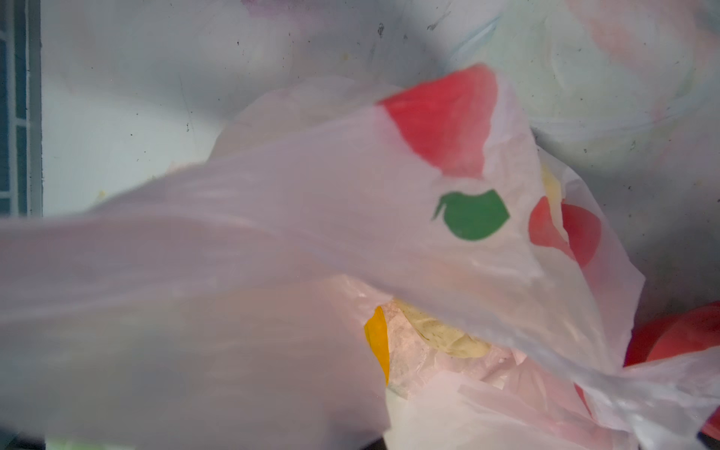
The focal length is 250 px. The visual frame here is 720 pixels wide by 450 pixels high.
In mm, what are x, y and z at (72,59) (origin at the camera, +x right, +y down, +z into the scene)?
(-210, -130, 190)

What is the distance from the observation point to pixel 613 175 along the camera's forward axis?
245mm

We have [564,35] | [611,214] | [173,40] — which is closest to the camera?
[173,40]

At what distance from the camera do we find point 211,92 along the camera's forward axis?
0.203 meters

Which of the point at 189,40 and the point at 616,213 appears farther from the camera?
the point at 616,213

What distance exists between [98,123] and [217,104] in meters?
0.094

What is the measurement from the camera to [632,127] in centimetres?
23.8

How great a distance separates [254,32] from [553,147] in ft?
0.908

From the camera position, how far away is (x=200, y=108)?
204 millimetres

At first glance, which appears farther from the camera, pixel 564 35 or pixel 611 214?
pixel 611 214

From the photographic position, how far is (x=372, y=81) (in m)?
0.211

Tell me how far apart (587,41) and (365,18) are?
194 mm

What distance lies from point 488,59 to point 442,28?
47 millimetres

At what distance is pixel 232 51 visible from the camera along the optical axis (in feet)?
0.650

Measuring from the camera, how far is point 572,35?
0.217 meters

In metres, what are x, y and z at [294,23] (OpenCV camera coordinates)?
(-0.045, -0.161, 0.198)

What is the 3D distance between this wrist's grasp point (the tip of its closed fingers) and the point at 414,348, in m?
0.072

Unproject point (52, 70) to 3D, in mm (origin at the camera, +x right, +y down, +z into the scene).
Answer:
(-225, -123, 191)

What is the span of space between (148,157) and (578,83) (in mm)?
377

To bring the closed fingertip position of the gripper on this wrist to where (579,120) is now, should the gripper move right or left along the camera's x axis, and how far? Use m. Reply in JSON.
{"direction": "right", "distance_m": 0.211}

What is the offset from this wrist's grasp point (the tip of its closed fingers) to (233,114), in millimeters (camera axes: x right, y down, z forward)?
(-96, -149, 113)

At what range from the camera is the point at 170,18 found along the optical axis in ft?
0.626

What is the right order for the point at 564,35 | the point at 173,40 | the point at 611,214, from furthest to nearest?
the point at 611,214 → the point at 564,35 → the point at 173,40

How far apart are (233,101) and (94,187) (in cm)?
13.3

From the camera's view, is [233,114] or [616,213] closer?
[233,114]

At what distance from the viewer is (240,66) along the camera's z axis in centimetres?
20.1
